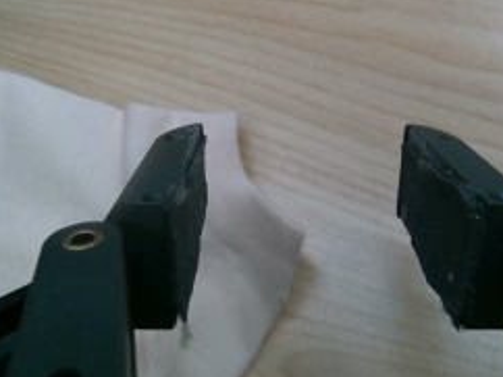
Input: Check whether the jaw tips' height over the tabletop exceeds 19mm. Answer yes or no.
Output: Yes.
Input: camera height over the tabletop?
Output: 128mm.
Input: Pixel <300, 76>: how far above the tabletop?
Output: 0mm.
